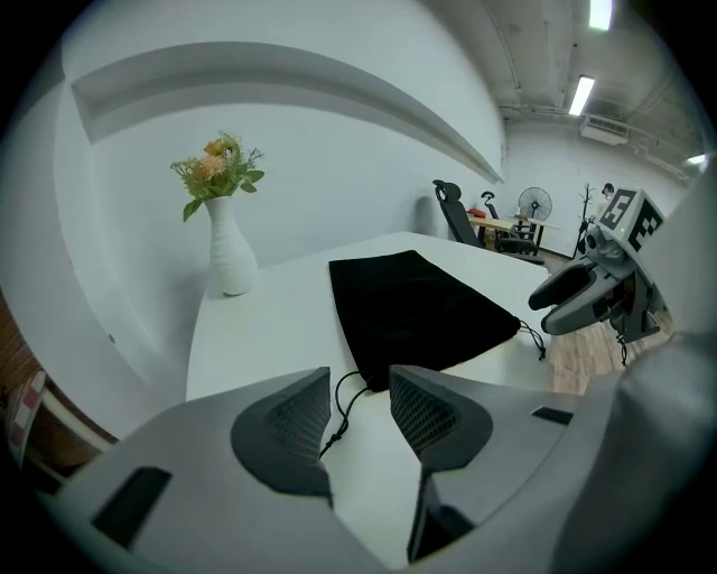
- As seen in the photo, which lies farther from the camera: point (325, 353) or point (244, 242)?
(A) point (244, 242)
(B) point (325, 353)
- (A) point (244, 242)
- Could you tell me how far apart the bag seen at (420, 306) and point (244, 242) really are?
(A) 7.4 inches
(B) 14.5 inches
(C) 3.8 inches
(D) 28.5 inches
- (B) 14.5 inches
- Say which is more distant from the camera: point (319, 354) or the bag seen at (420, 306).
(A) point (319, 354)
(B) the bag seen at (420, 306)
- (B) the bag seen at (420, 306)
